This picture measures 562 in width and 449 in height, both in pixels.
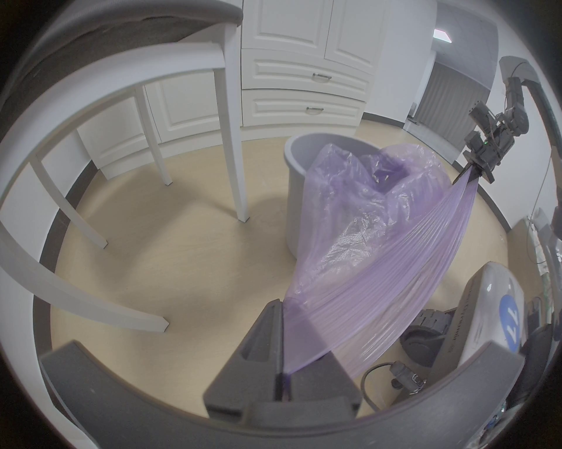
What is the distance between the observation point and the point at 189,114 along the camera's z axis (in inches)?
20.19

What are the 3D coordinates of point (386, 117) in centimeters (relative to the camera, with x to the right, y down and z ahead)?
(138.9, -142.8, 147.1)

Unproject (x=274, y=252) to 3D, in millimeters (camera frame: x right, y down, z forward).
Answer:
(-15, 68, 374)

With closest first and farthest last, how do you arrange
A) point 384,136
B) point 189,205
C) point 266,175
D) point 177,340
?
point 177,340
point 189,205
point 266,175
point 384,136

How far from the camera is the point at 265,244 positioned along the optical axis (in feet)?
1.265

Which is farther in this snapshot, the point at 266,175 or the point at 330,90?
the point at 330,90

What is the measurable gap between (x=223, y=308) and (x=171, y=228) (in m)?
0.280

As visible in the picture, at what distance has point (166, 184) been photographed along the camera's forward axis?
0.497 metres

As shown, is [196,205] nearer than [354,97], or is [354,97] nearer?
[196,205]

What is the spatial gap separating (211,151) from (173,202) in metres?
0.356

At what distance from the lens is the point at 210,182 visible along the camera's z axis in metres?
0.518

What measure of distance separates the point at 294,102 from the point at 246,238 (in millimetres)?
733

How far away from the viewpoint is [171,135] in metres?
0.543

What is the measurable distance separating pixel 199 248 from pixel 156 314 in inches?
7.66

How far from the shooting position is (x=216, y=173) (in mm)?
555

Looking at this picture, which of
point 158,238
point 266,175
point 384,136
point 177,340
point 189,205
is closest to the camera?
point 177,340

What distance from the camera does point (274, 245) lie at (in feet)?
1.261

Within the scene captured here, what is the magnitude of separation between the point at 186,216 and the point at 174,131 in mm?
468

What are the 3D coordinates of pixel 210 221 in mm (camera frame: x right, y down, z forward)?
(-204, -10, 413)

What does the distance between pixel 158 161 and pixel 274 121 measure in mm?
583

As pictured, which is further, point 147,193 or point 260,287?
point 147,193

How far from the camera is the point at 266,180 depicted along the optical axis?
21.35 inches

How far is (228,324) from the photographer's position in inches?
10.36
